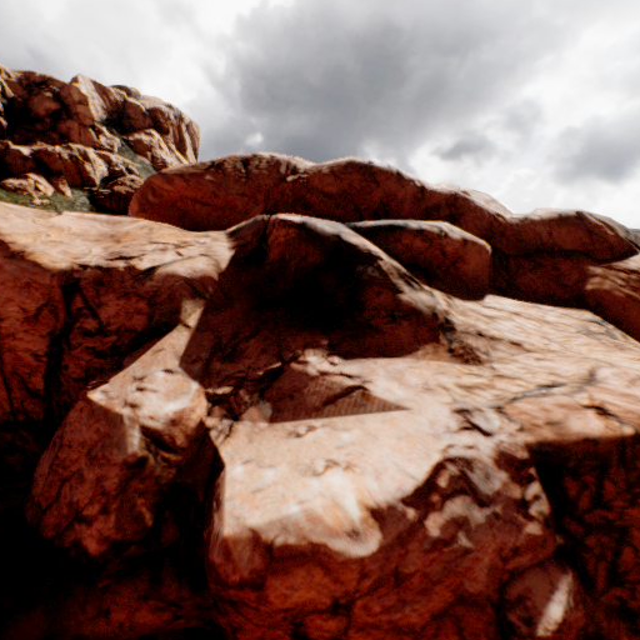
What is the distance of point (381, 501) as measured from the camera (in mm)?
7907

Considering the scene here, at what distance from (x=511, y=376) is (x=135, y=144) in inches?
3120

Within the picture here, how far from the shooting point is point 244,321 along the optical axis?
14.9m

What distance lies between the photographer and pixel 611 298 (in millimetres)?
19674

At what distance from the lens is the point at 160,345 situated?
41.9 feet

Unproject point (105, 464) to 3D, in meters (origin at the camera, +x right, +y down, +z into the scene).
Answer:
(-5.29, 3.54, 9.75)

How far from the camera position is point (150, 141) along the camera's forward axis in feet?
242

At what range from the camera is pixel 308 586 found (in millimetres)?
7054

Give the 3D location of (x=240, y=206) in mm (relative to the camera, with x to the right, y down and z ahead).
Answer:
(-4652, -6617, 22900)

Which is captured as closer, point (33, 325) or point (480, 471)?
point (480, 471)

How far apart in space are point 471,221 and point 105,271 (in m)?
18.1

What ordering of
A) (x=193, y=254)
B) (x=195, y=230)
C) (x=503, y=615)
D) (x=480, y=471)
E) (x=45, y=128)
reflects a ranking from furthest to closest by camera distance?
(x=45, y=128) > (x=195, y=230) > (x=193, y=254) > (x=480, y=471) > (x=503, y=615)

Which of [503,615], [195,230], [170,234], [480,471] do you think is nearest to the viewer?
[503,615]

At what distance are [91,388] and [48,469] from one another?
96.4 inches

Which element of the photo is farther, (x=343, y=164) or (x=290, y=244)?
(x=343, y=164)

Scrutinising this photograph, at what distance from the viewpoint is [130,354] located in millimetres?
13101

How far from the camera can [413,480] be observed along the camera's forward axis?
27.6 ft

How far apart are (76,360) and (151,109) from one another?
3170 inches

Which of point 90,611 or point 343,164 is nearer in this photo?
point 90,611

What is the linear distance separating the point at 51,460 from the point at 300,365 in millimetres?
7556

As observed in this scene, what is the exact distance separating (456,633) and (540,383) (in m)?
6.80

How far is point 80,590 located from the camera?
29.4 ft

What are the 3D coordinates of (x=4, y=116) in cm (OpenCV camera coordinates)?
(-4645, -2992, 5594)
